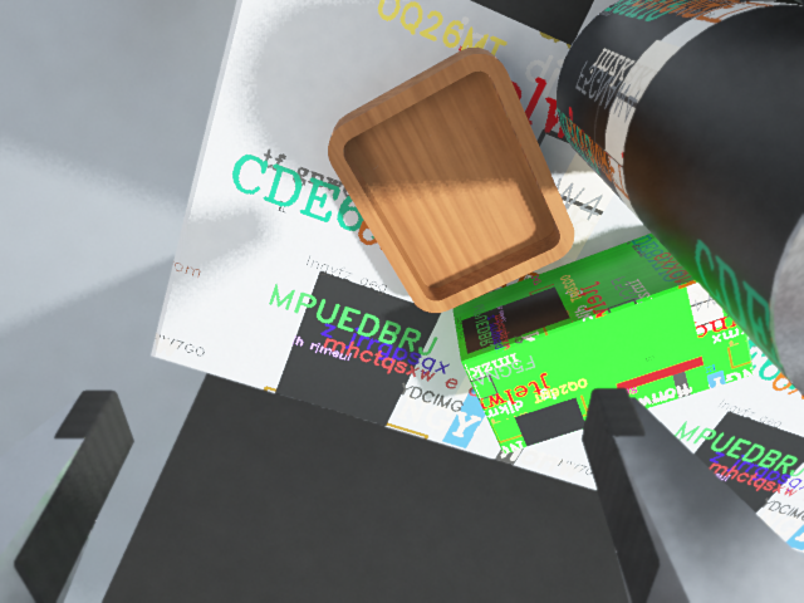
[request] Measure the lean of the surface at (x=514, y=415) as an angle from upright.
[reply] 90°.
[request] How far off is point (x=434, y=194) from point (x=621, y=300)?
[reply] 68 mm.
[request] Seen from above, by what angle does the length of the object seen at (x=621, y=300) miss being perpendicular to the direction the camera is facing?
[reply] 23°.
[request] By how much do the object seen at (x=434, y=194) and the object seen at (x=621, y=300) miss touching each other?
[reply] 6 mm.
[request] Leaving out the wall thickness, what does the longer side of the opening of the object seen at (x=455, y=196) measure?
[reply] 62 mm.
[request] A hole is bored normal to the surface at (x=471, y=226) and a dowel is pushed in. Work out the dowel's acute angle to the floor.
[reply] 90°.
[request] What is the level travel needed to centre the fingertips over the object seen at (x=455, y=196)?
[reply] 27 mm.
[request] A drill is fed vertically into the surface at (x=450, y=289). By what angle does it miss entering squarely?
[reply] 87°.
